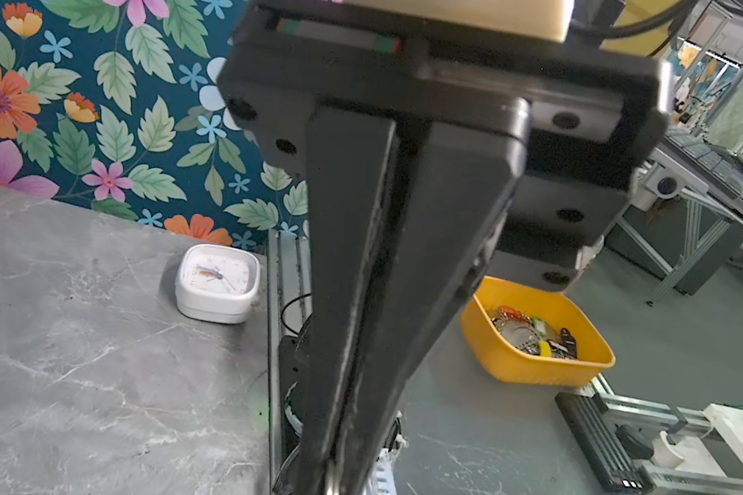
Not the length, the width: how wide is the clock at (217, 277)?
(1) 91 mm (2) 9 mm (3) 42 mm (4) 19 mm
1
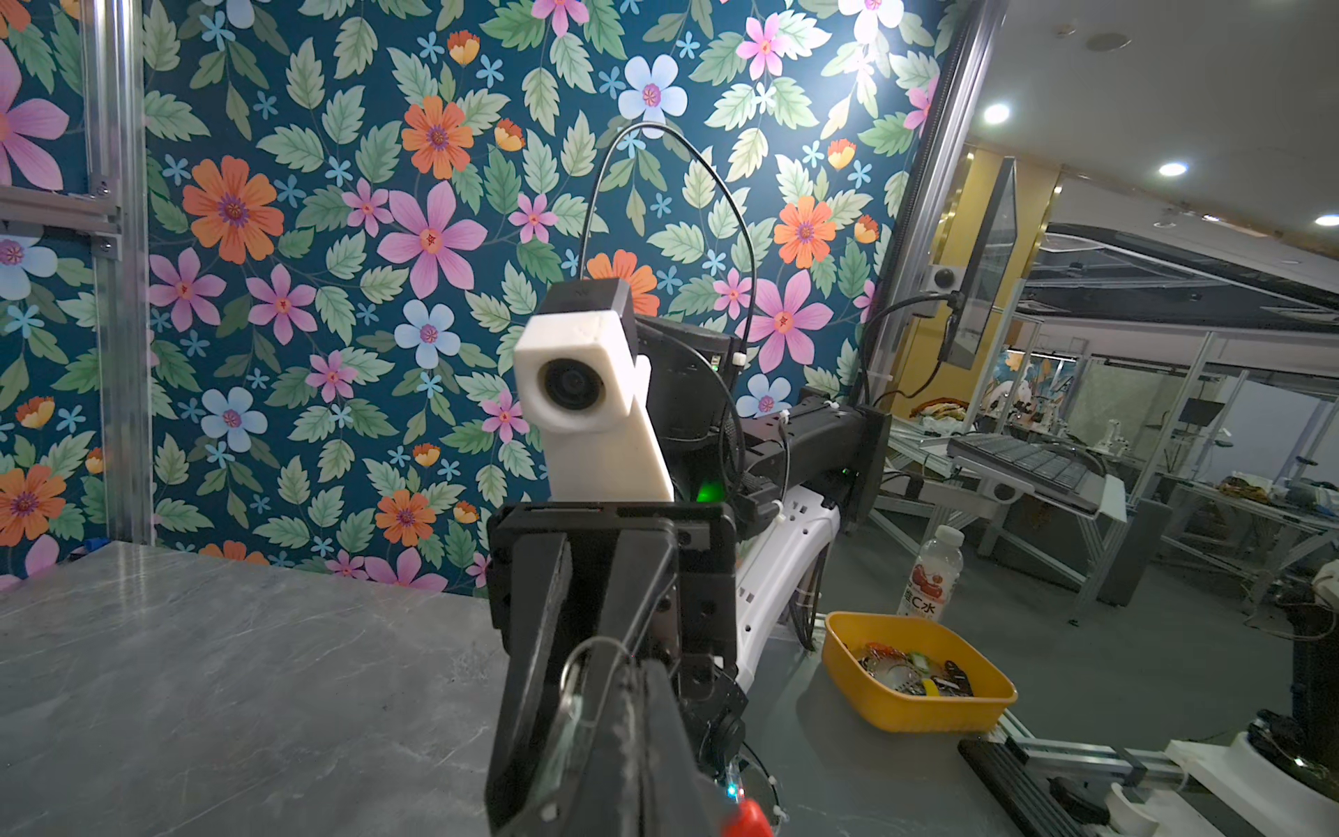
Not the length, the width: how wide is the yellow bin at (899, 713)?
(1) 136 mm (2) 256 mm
2
